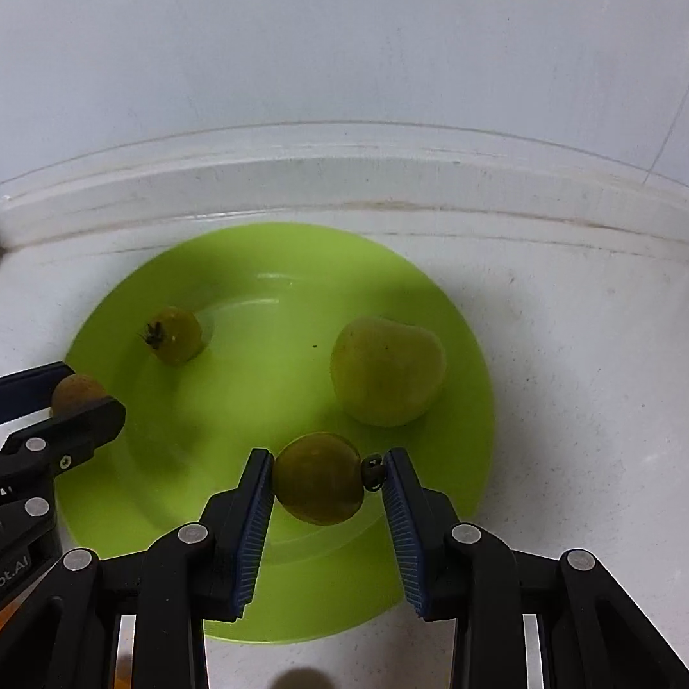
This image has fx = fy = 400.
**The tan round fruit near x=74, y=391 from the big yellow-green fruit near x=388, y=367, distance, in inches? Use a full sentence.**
The direct distance between the tan round fruit near x=74, y=391 and the big yellow-green fruit near x=388, y=367 works out to 5.1 inches.

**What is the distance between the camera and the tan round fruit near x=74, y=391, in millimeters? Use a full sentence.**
The tan round fruit near x=74, y=391 has a depth from the camera of 140 millimeters.

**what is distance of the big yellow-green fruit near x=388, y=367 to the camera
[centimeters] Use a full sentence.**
The estimated depth of the big yellow-green fruit near x=388, y=367 from the camera is 15.2 centimeters.

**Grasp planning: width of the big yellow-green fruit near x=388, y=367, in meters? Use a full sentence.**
Edge to edge, the big yellow-green fruit near x=388, y=367 spans 0.047 meters.

